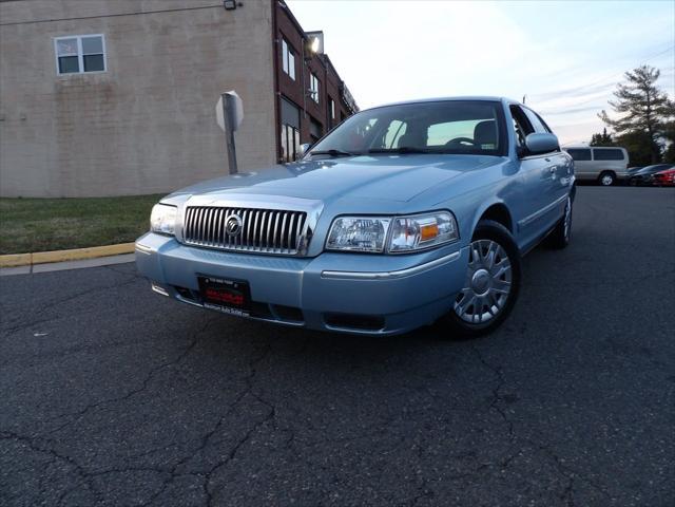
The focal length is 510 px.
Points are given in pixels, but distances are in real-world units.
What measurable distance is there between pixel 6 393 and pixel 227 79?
50.9 feet

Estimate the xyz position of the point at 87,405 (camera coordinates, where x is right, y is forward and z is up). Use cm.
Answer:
(-120, 243, -72)

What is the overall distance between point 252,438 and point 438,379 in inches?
39.5

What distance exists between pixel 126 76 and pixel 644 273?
16.7 m

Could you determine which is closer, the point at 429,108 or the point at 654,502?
the point at 654,502

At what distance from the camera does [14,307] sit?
13.1ft

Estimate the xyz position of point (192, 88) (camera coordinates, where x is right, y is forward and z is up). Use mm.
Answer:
(-4748, 16672, 5404)

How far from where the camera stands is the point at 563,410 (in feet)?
7.50

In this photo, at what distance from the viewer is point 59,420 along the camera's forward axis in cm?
229

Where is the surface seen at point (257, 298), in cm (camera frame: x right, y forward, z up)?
(-38, 245, -22)

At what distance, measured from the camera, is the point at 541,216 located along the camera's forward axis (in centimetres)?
424

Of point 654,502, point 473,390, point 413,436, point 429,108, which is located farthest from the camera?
point 429,108

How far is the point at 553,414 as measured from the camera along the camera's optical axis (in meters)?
2.25

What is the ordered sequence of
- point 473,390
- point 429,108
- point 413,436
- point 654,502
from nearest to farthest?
point 654,502, point 413,436, point 473,390, point 429,108

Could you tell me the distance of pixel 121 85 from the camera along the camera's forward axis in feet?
55.4

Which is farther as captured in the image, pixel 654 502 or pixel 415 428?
pixel 415 428

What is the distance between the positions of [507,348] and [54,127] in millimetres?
18407

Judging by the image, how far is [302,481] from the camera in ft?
6.04

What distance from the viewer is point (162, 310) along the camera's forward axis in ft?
12.6

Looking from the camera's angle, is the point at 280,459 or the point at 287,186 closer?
the point at 280,459

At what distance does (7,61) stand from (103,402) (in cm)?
1905

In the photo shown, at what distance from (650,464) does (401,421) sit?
3.10 feet

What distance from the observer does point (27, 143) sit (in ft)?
56.9
